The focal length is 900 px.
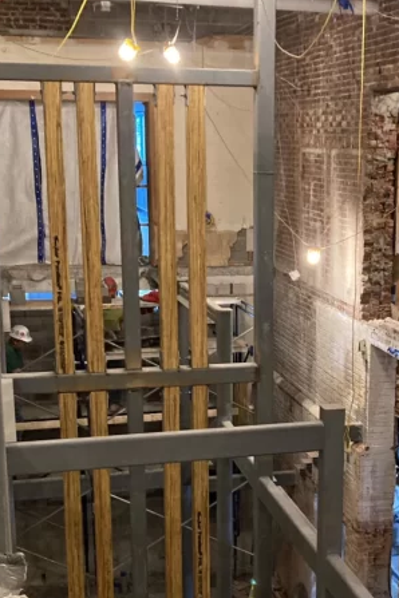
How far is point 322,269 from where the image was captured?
9722mm

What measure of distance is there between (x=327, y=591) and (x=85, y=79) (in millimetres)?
3096

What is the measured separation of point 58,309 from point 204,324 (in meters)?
0.92

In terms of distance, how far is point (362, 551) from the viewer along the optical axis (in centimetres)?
848

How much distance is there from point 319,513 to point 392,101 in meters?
5.20

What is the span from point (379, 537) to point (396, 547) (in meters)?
2.52

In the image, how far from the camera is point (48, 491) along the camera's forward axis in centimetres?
804

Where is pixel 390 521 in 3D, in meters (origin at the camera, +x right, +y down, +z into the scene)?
(1.87, 2.17, 8.55)

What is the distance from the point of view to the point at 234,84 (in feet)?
17.9

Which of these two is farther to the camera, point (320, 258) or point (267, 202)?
point (320, 258)

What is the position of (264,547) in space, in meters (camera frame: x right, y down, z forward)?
(0.41, 1.59, 5.58)

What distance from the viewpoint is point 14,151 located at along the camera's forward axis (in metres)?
11.5

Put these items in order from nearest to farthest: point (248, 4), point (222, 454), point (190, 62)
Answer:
point (222, 454)
point (248, 4)
point (190, 62)

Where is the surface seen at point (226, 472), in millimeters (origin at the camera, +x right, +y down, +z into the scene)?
(189, 1211, 6169)

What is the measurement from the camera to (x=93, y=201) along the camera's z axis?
18.1 ft

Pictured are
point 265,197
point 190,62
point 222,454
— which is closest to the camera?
point 222,454

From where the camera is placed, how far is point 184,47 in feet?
38.6

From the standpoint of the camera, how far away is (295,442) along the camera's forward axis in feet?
14.7

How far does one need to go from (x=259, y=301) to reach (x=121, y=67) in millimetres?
1550

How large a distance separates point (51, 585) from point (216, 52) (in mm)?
6911

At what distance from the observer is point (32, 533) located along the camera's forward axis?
10.7 metres

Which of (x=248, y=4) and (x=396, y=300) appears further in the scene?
(x=396, y=300)

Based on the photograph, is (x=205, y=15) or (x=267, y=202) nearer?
(x=267, y=202)
